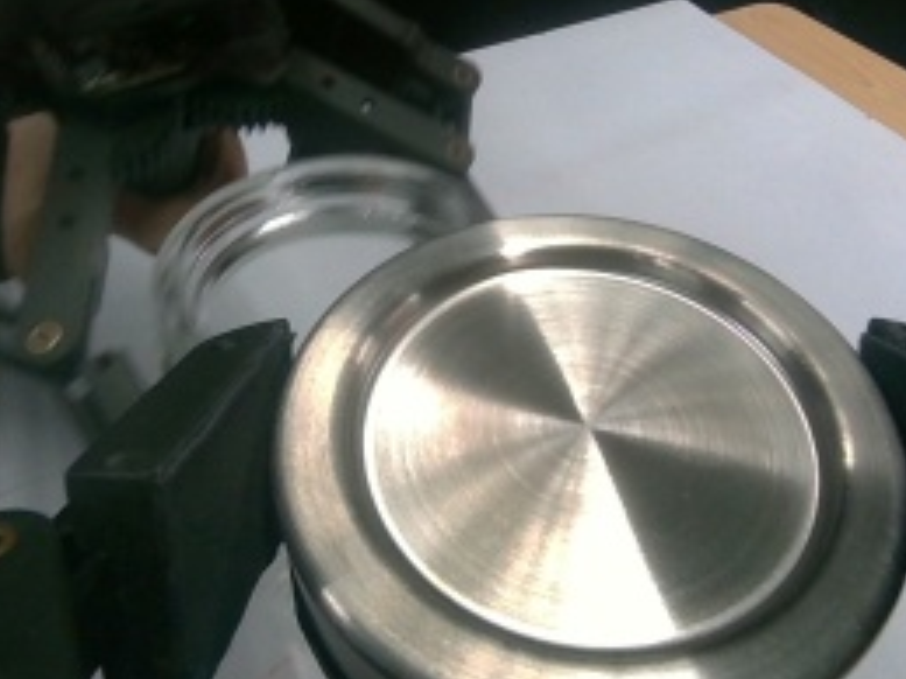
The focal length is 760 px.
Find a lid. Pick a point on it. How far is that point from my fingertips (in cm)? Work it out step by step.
Where the fingertips would meet: pixel (566, 365), depth ≈ 11.2 cm
Lid: pixel (589, 463), depth ≈ 7.8 cm
Ahead = object depth - fingertip depth = 7.8 - 11.2 = -3.4 cm
Right of the fingertips ≈ 0.0 cm
Down from the fingertips ≈ 0.8 cm
Distance = √(ahead² + right² + down²) = √((-3.4)² + 0.0² + 0.8²) = 3.5 cm
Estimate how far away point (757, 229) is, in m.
0.396
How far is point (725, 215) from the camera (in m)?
0.405
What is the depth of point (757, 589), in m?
0.070
